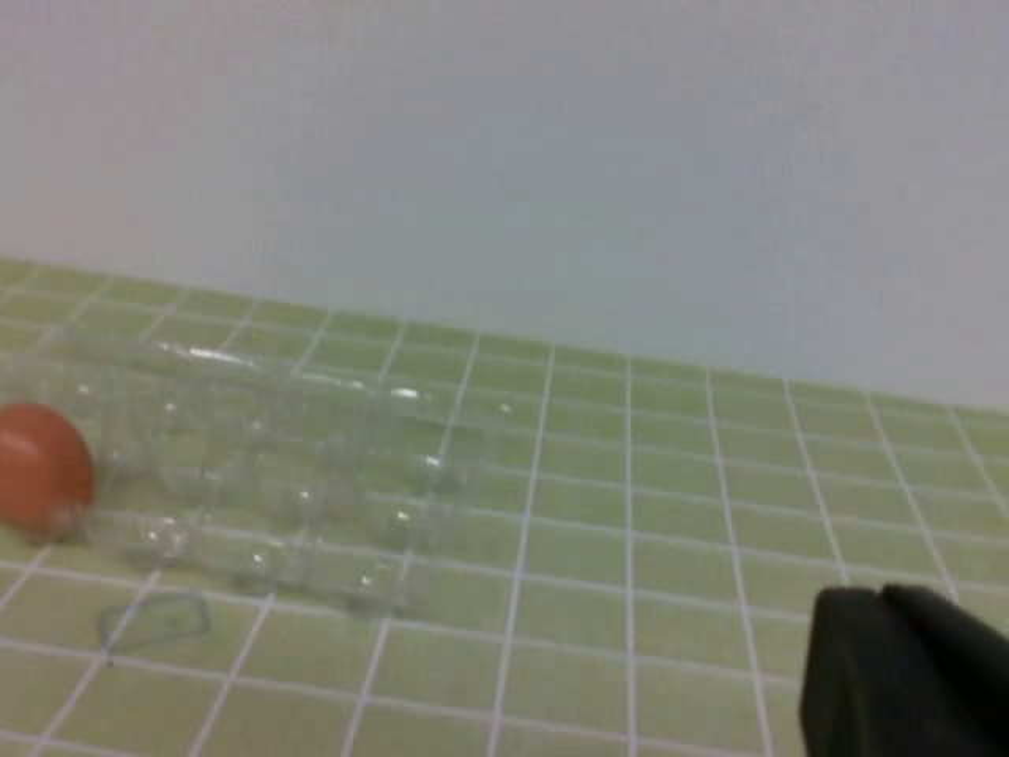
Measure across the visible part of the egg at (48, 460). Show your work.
Real size ~ 5.2 cm
Endpoints: (48, 406), (48, 536)
Apparent size = 536 - 406 = 130 px
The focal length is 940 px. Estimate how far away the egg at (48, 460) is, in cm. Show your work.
Distance = focal length * real size / apparent size = 940 * 5.2 / 130 = 37.6 cm
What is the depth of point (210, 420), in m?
0.458
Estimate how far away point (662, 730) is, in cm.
33.1
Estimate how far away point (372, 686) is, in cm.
33.4
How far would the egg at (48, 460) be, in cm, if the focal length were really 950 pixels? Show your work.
Distance = focal length * real size / apparent size = 950 * 5.2 / 130 = 38.0 cm
